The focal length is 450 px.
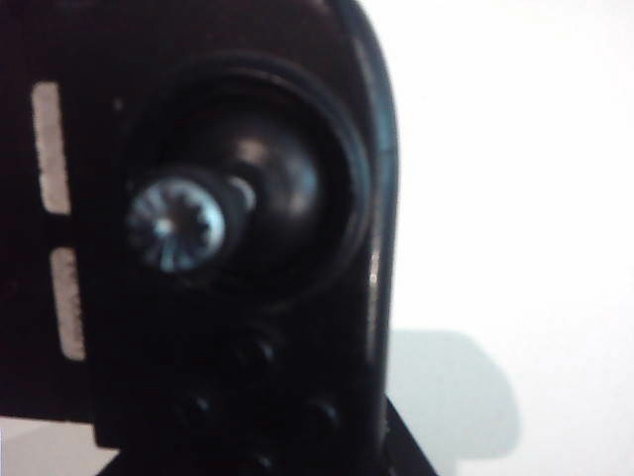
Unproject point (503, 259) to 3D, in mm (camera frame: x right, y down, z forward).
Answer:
(39, 5, 99)

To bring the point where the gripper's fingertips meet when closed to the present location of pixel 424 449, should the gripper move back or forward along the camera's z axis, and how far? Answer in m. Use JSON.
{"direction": "forward", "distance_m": 0.021}

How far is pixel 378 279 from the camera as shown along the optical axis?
65 millimetres

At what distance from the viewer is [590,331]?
102mm

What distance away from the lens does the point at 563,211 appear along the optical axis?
9.4cm

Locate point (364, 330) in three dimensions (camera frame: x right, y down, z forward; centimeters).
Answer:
(0.6, 1.4, 6.6)

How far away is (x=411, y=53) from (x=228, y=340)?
0.063 meters

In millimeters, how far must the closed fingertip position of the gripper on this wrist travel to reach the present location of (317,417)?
30

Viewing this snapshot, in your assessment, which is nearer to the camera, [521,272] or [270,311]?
[270,311]

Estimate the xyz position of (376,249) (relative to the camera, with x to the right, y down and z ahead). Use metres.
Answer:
(0.008, 0.002, 0.063)

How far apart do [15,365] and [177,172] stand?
58 millimetres

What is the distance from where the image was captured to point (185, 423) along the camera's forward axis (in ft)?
0.234

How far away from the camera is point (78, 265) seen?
7.0cm

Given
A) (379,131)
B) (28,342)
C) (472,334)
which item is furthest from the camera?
(472,334)

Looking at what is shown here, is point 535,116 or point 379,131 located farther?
point 535,116

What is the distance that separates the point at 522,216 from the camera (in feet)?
0.313

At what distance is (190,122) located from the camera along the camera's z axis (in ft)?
0.204

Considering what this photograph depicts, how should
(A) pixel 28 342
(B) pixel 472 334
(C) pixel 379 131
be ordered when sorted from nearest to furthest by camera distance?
(C) pixel 379 131
(A) pixel 28 342
(B) pixel 472 334

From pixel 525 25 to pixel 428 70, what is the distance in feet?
0.062

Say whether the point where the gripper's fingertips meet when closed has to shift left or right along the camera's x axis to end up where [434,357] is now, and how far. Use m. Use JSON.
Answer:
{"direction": "right", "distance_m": 0.036}

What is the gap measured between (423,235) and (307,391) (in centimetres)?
4.5

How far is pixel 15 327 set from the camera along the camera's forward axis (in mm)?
83

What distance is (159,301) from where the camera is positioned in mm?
67

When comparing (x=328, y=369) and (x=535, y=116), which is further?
(x=535, y=116)

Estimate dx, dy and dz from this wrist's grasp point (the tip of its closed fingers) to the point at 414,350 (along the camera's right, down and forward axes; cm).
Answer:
(3.1, -1.0, 1.2)

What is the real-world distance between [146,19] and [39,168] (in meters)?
0.031
